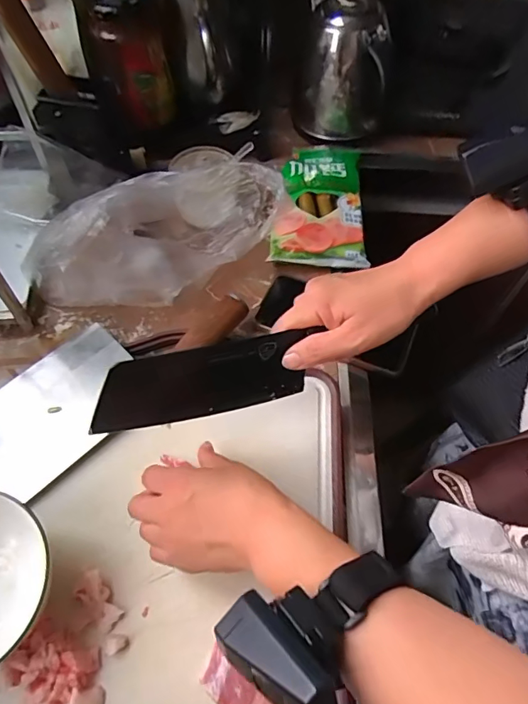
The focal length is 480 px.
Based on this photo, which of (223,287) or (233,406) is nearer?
(233,406)

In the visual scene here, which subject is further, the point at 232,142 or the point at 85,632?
the point at 232,142

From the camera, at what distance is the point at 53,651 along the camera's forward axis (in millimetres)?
326

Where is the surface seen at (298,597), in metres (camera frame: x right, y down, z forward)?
(0.018, 0.129, 0.243)

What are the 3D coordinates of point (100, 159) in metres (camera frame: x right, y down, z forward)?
(-0.199, -0.232, 0.588)

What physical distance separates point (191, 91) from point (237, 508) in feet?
1.918

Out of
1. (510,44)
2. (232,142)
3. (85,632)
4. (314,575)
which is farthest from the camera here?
(510,44)

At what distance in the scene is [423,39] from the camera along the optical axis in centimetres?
78.2

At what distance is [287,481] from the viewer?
1.437ft

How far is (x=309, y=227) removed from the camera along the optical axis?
0.562m

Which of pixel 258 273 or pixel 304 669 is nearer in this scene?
pixel 304 669

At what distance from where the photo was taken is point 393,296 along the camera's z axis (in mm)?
338

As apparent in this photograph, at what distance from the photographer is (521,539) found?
0.800 ft

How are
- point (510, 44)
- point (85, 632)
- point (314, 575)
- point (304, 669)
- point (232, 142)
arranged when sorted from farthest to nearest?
point (510, 44) → point (232, 142) → point (85, 632) → point (314, 575) → point (304, 669)

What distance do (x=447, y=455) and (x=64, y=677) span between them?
1.272ft

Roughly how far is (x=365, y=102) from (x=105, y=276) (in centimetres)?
39.8

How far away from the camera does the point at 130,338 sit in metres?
0.513

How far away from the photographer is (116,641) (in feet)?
1.128

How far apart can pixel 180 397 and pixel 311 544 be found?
0.140 meters

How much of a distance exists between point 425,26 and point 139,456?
32.93 inches

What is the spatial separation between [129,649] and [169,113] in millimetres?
636

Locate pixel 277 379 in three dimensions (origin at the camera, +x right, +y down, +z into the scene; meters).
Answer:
(0.010, 0.023, 0.378)

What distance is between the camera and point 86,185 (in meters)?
0.597
